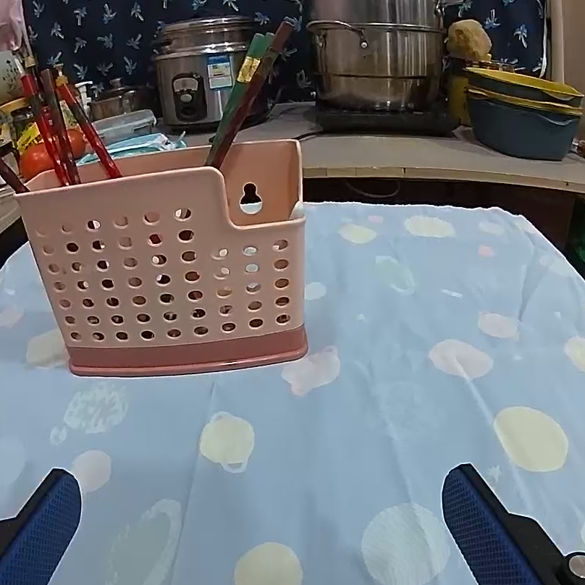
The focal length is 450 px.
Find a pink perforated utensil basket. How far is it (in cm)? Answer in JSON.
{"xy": [172, 268], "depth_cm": 27.6}
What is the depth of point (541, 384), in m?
0.280
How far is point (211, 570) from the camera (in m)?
0.206
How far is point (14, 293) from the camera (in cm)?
43.4
